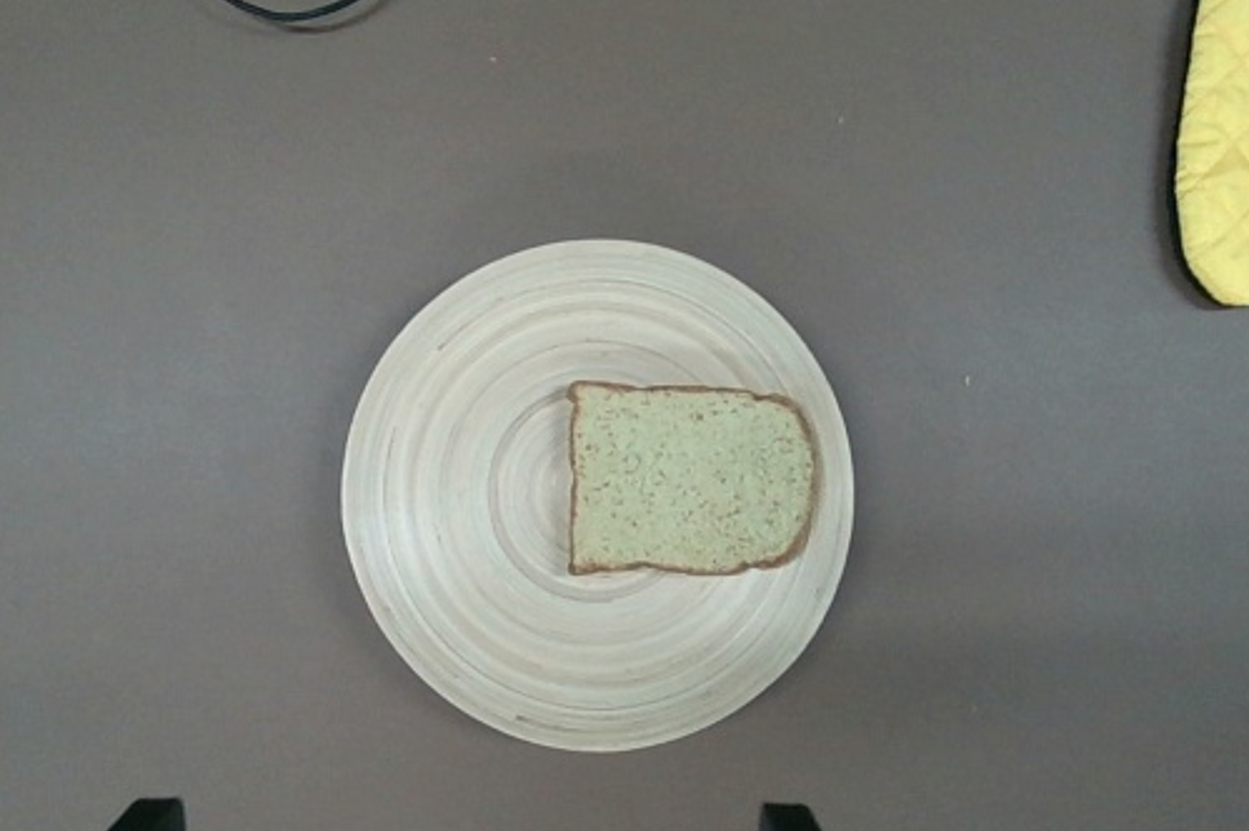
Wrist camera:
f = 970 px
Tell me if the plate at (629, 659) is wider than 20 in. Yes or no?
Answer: no
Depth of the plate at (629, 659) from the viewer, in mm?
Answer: 596 mm
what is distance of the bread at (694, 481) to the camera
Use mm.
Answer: 573 mm
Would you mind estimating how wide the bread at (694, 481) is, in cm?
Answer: 14.2 cm
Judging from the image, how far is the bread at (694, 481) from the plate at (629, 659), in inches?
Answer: 4.6 in
